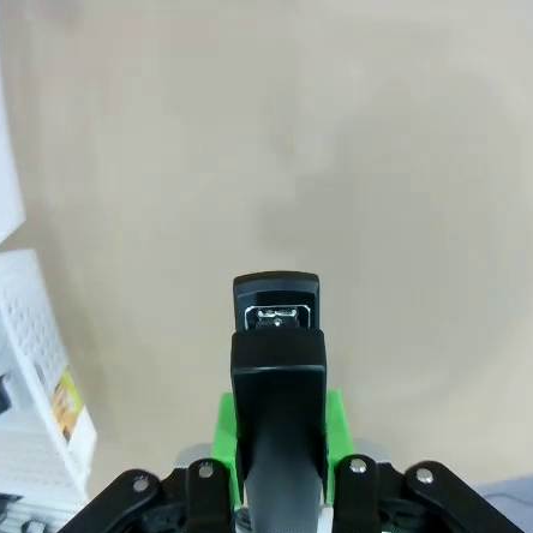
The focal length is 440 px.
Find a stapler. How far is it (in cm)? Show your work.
Pixel: (276, 397)
Edge pixels: (235, 410), (325, 407)
Span in pixels = sqrt((325 - 235)**2 + (410 - 407)**2) = 90 px
Actual span ~ 2.4 cm
Depth = focal length * actual span / span in pixels = 440 * 2.4 / 90 = 11.7 cm
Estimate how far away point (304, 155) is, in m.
0.270
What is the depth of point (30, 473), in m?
0.334
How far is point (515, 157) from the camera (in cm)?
26.8
